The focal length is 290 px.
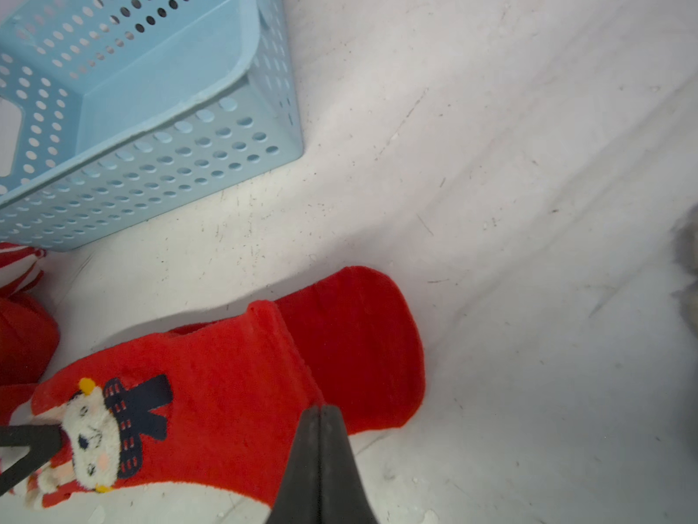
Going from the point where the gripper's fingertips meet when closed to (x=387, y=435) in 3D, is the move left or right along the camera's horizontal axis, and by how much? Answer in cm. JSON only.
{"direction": "right", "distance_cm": 2.9}

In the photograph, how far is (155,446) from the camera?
0.176m

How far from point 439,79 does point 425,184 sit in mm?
69

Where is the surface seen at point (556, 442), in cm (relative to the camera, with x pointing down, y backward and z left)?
(7.3, -14.0, -8.9)

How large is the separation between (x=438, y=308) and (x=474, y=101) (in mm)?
118

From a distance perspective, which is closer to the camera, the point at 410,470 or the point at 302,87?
the point at 410,470

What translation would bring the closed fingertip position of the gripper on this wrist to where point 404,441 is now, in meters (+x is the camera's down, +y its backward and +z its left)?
(0.036, -0.059, -0.037)

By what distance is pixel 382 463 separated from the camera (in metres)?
0.155

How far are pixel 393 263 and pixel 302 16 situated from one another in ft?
0.714

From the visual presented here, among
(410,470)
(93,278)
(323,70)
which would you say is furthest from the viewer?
(93,278)

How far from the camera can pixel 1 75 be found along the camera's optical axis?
0.248 m

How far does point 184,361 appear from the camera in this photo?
174mm

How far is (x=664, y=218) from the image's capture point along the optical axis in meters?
0.148

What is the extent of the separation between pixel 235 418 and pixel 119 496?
0.402 feet

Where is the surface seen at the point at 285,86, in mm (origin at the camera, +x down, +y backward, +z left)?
(-113, -197, 45)

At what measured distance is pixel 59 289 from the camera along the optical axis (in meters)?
0.262

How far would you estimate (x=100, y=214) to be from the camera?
215mm

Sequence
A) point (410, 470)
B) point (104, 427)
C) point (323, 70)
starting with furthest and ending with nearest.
point (323, 70) → point (104, 427) → point (410, 470)

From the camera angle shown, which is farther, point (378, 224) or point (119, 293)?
point (119, 293)

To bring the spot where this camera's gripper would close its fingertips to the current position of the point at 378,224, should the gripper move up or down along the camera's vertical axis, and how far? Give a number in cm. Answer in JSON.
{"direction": "up", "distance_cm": 7.1}

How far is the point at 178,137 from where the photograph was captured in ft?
0.521

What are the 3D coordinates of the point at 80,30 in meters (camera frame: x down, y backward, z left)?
(-0.218, -0.264, 0.272)

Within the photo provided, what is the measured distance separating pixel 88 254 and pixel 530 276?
1.175 ft

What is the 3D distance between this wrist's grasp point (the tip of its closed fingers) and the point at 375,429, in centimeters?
7.1

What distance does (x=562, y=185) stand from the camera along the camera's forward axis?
0.532 ft

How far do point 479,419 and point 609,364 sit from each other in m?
0.058

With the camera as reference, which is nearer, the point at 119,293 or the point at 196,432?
the point at 196,432
